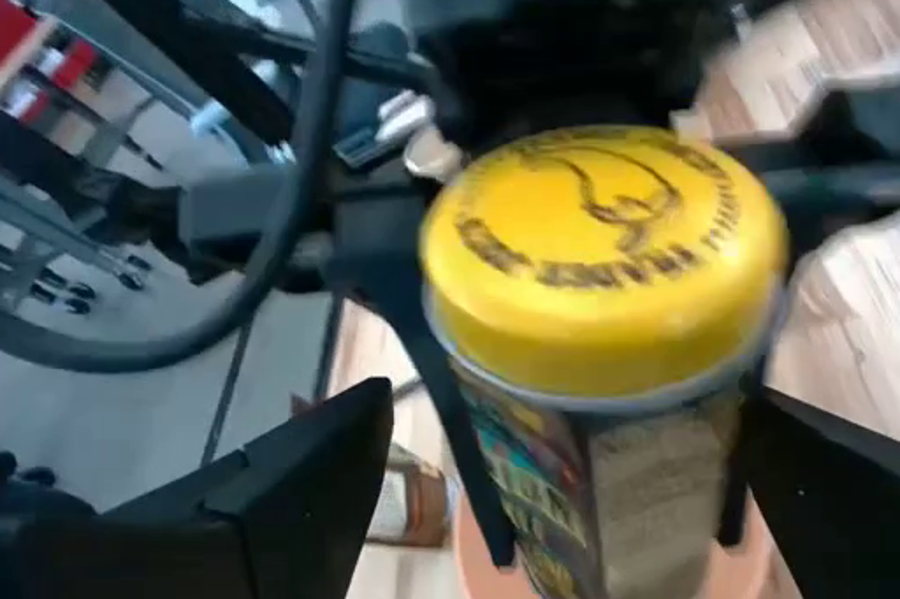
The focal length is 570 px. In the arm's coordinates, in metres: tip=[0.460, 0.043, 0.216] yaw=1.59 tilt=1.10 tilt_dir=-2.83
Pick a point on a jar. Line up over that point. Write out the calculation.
Jar: at (605, 341)
Spot straight below the gripper: (568, 405)
Error right in the picture: about 0.022 m
Error up in the picture: about -0.016 m (as if seen from straight overhead; perspective puts the point's pixel above the landing spot)
Picture right, in the arm's axes = (cos(yaw), sin(yaw)) = (cos(1.59), sin(1.59)) = (-0.019, 1.000)
Picture up, in the arm's axes = (-sin(yaw), cos(yaw)) = (-1.000, -0.019)
Move = error right * picture right + error up * picture up = 0.022 * (-0.019, 1.000) + (-0.016) * (-1.000, -0.019) = (0.016, 0.022) m
Target = tip + move = (0.460, 0.043) + (0.016, 0.022) = (0.476, 0.065) m
Distance to move = sqrt(0.016^2 + 0.022^2) = 0.027 m
Lined up to begin with (within 0.02 m)? 0.027 >= 0.02, so no
